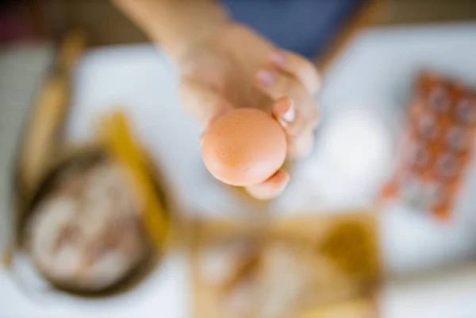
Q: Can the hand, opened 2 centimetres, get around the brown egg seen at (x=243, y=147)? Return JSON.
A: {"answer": false}
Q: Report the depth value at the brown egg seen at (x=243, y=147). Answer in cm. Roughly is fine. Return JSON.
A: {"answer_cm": 40}
